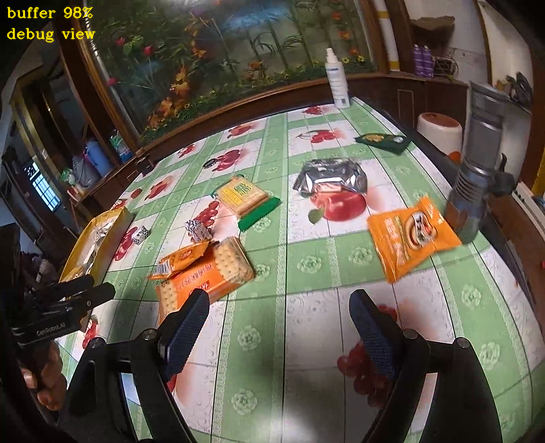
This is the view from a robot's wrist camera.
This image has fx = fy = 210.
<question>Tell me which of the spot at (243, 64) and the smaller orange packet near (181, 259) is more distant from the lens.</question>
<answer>spot at (243, 64)</answer>
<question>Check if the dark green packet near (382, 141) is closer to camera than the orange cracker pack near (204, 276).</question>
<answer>No</answer>
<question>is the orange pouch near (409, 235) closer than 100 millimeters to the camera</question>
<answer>No</answer>
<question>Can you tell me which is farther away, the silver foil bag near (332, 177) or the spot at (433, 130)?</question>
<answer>spot at (433, 130)</answer>
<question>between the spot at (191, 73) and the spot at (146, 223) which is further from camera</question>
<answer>spot at (191, 73)</answer>
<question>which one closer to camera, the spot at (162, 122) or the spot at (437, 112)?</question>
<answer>spot at (437, 112)</answer>
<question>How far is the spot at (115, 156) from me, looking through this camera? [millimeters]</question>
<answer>1230</answer>
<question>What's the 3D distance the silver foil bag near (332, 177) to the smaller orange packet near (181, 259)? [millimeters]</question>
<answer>200</answer>
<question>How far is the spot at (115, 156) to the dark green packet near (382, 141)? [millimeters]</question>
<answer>1826</answer>
